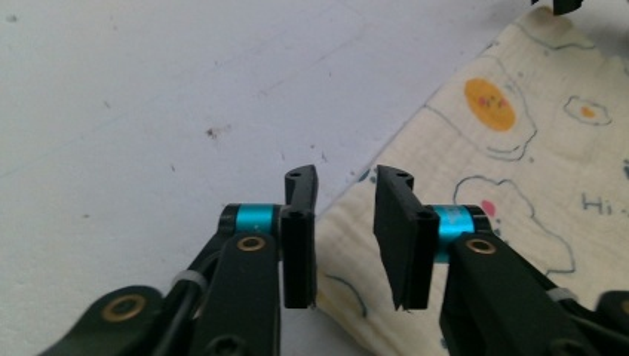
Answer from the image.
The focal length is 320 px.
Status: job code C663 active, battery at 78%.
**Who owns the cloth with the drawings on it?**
The photo doesn't show who owns the cloth, so I can't tell.

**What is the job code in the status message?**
The job code is C663.

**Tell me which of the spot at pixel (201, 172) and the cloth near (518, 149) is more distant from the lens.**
The cloth near (518, 149).

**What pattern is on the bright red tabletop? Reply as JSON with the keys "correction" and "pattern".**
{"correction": "The surface is not bright red; it is a pale whitish grey.", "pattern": "none, just a few specks and faint marks"}

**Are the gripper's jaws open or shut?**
The gripper's jaws are open, with a gap between them.

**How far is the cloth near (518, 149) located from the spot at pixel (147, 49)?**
231 mm.

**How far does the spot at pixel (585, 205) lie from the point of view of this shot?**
171 mm.

